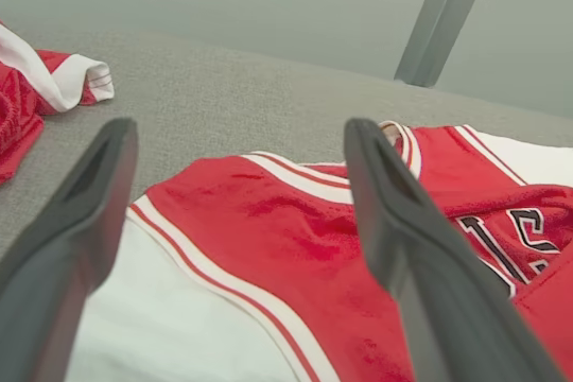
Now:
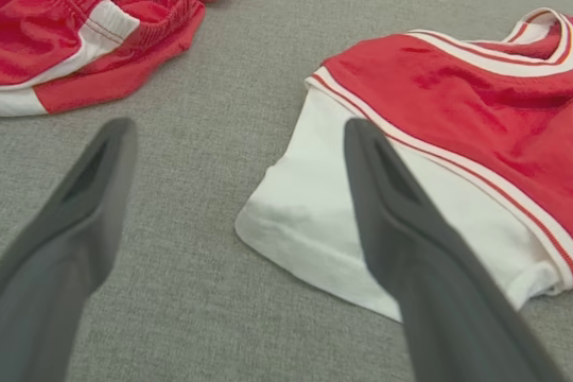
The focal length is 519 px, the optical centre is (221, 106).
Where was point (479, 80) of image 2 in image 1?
[310, 208]
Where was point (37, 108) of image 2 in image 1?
out of view
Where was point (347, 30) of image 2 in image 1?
[195, 146]
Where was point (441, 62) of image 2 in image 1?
[273, 189]
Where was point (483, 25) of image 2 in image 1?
[333, 137]
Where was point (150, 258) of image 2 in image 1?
out of view
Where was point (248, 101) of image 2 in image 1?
hidden
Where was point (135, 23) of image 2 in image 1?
out of view
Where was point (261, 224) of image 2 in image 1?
out of view
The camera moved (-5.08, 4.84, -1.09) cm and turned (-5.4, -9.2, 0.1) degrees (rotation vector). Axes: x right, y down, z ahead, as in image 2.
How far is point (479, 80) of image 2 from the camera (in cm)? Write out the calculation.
Same point in image 1: (310, 208)
Lens distortion: small
Without the rotation = (310, 208) rotated by (5.4, 9.2, -0.1) degrees = (397, 161)
Parallax in x = 397 - 479 = -82 px
Pixels from centre = 397 - 221 = 176 px
Depth = (focal length * move right - pixels from centre * move ahead) / parallax = (519 * (-5.08) - 176 * (-1.09)) / (-82) = (-2636.52 - (-191.84)) / (-82) = -2444.68 / (-82) = 29.8 cm
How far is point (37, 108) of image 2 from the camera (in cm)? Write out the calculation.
Same point in image 1: out of view, so can't triangulate
Estimated depth: about 27.4 cm
